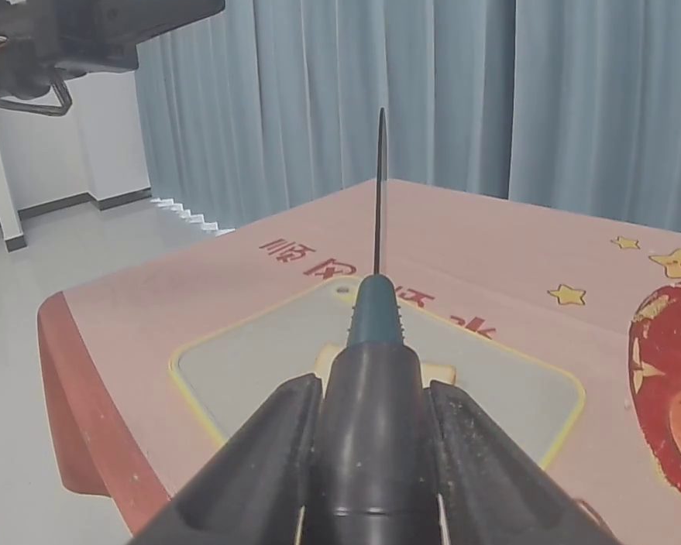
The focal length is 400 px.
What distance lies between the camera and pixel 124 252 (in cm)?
228.6

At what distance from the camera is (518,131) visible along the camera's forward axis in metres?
0.942

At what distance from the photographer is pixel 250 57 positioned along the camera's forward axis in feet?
5.440

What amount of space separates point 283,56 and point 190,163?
1223 mm

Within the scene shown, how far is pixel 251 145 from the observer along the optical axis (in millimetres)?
1917

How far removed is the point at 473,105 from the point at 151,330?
1007 millimetres

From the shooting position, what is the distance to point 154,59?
238.9cm

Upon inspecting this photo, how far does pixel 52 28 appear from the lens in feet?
0.542

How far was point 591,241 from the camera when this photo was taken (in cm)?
43.8

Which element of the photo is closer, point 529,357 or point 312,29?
point 529,357

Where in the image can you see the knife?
[380,203]

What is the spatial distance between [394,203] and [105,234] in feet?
8.382

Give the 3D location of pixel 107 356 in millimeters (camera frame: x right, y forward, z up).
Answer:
(-197, 324, -78)

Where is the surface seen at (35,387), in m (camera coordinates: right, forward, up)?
(-1.076, 1.264, -0.455)

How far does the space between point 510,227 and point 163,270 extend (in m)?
0.437

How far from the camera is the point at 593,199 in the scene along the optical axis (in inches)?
35.60

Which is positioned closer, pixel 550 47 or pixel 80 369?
pixel 80 369

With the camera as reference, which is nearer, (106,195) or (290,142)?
(290,142)
